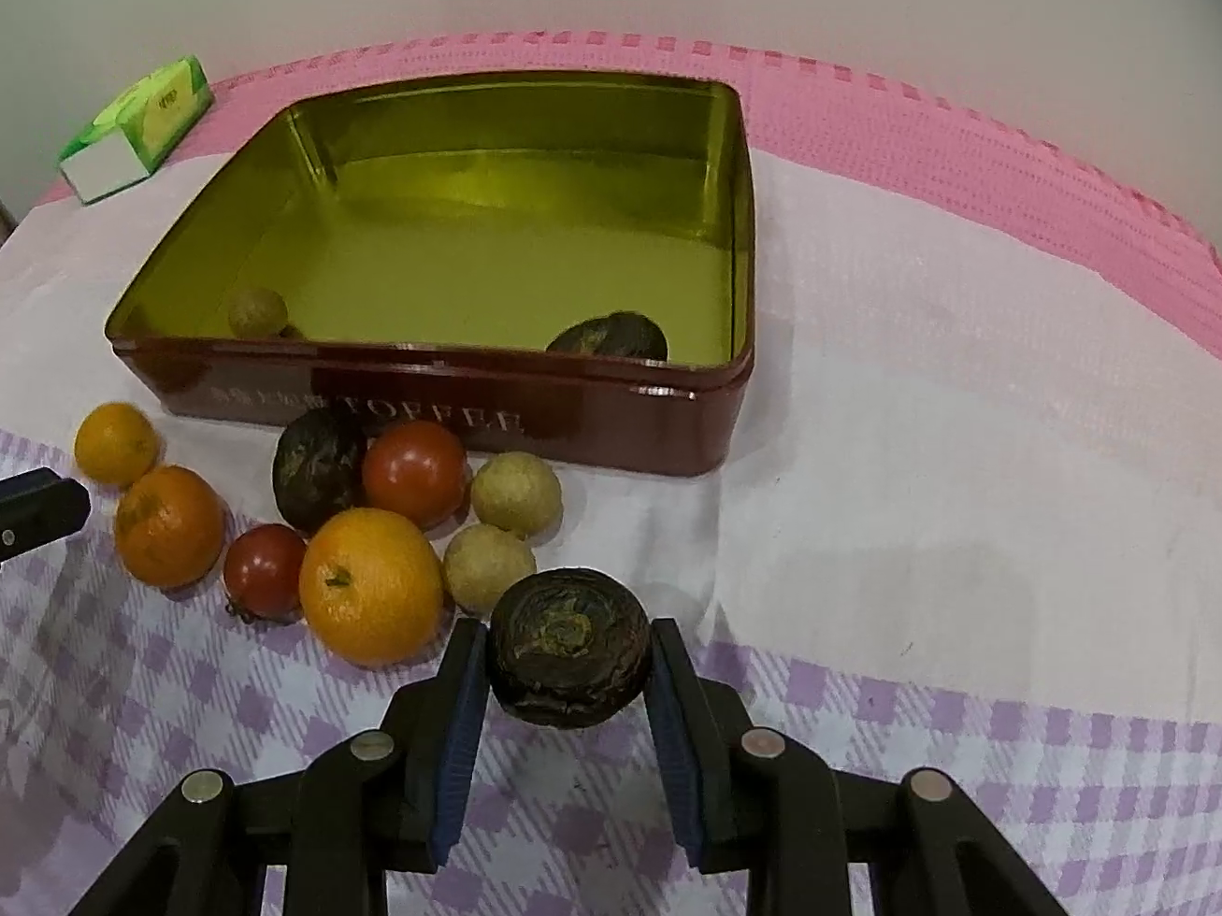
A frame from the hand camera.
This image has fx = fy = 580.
How wide should I open the fingers to get around the dark wrinkled fruit at column 568, row 633? Give it in centimeters. A rough figure will do. Just the number. 3
Which object has the greater depth, the small red tomato at column 413, row 465 or the dark wrinkled fruit at column 568, row 633? small red tomato
I'm wondering how far the dark wrinkled fruit at column 568, row 633 is from the orange at column 371, row 574. Give it in centimeters. A rough figure will do. Just the number. 6
